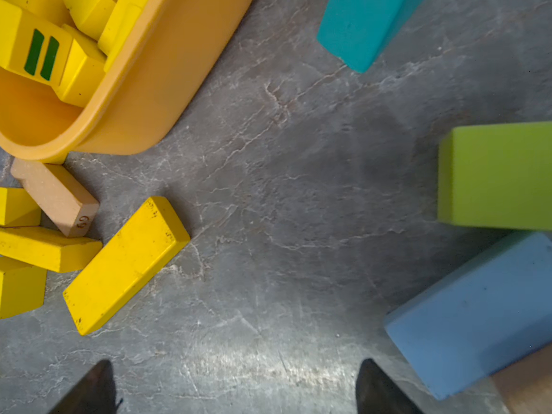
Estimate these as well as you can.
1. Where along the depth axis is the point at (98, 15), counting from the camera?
16.6 cm
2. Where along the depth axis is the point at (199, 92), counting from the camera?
17.4 cm
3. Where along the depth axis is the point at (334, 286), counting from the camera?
15.1 cm
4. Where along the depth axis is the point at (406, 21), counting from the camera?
14.4 cm
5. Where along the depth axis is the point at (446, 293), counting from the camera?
12.5 cm
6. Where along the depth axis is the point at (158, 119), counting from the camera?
15.4 cm
